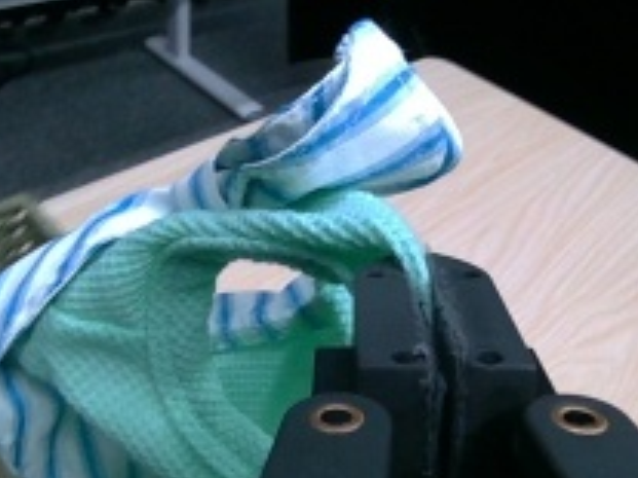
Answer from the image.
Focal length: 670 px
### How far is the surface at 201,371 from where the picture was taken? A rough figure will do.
140 mm

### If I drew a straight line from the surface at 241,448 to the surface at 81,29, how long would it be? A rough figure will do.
2237 mm

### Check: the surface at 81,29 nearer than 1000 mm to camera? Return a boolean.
False

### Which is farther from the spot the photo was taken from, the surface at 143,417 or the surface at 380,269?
The surface at 143,417

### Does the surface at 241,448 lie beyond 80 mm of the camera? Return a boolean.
True

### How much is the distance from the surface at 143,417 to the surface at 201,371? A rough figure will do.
15 mm

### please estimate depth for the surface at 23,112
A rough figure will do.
1770 mm

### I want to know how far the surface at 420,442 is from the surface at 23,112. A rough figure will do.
1889 mm

